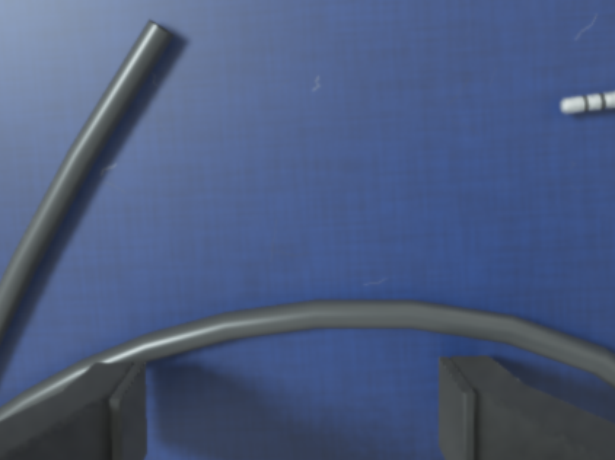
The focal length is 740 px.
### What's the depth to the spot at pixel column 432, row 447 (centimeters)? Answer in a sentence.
Relative to the camera, the spot at pixel column 432, row 447 sits at a depth of 18.1 centimeters.

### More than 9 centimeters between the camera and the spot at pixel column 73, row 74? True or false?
true

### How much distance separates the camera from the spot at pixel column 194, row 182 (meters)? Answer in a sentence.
Relative to the camera, the spot at pixel column 194, row 182 sits at a depth of 0.173 meters.

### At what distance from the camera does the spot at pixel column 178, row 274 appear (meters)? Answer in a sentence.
From where the picture was taken, the spot at pixel column 178, row 274 is about 0.178 meters away.

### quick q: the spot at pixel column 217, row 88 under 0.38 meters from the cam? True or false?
true

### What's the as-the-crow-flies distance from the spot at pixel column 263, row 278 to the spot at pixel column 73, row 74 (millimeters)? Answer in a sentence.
The direct distance between the spot at pixel column 263, row 278 and the spot at pixel column 73, row 74 works out to 66 millimeters.

